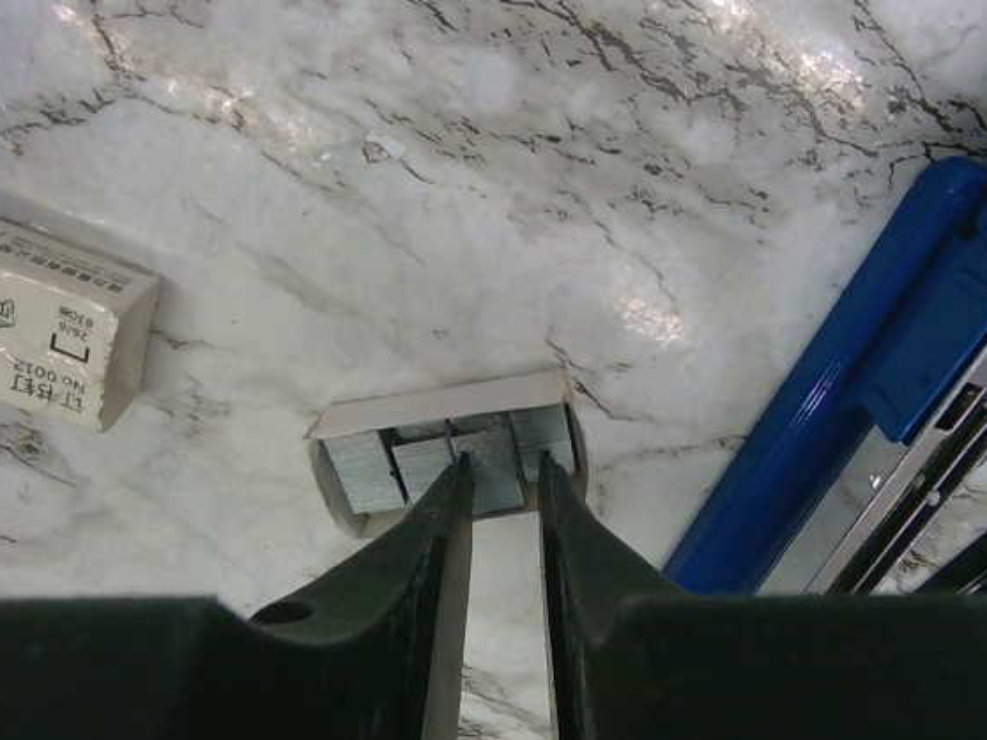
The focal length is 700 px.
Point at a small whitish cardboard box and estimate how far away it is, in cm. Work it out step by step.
Position in the image: (59, 312)
Opposite edges: (15, 406), (68, 243)
Size in the image = √((68 - 15)² + (406 - 243)²) = 171 px
Real size ≈ 3.3 cm
Distance from the camera = focal length · real size / size in the image = 700 · 3.3 / 171 = 13.5 cm
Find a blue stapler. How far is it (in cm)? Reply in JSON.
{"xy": [966, 310], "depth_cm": 12.0}
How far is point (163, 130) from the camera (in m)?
0.123
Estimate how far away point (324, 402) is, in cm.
15.5
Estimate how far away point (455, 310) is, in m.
0.144
